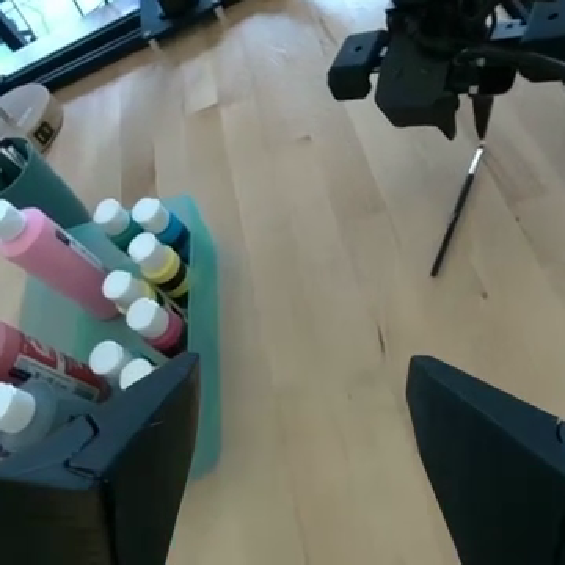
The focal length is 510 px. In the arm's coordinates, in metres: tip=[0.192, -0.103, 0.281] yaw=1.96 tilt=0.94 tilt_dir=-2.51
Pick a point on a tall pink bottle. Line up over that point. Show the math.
Tall pink bottle: at (36, 245)
Going straight down, the gripper lands at: (408, 530)
Error right in the image ≈ -0.259 m
Error up in the image ≈ 0.213 m
Image right, in the arm's axes = (cos(yaw), sin(yaw)) = (cos(1.96), sin(1.96)) = (-0.379, 0.925)
Image up, in the arm's axes = (-sin(yaw), cos(yaw)) = (-0.925, -0.379)
Move = error right × image right + error up × image up = -0.259 × (-0.379, 0.925) + 0.213 × (-0.925, -0.379) = (-0.099, -0.320) m
Target = tip + move = (0.192, -0.103) + (-0.099, -0.320) = (0.093, -0.423) m
Distance to move = √((-0.099)² + (-0.320)²) = 0.335 m
Lined up already (within 0.02 m)? 0.335 ≥ 0.02, so no
